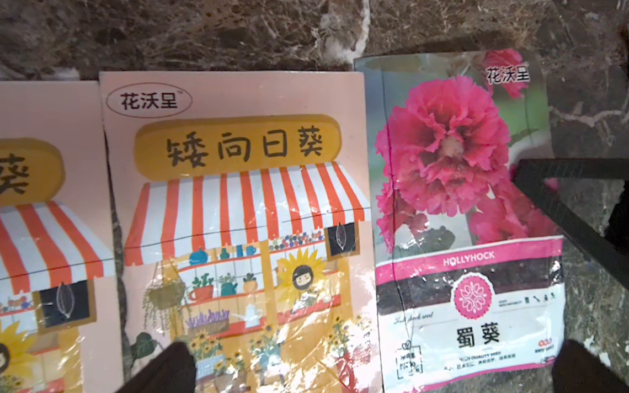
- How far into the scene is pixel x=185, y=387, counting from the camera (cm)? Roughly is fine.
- Roughly 10cm from the viewpoint.
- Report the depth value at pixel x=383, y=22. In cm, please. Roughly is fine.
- Roughly 19cm.
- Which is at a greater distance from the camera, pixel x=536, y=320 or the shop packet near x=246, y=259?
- I'd go with pixel x=536, y=320.
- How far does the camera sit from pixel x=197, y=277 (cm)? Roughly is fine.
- It's about 17cm away.
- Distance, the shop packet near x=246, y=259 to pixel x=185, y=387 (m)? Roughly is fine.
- It comes to 0.08m.
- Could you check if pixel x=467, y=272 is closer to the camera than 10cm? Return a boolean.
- False
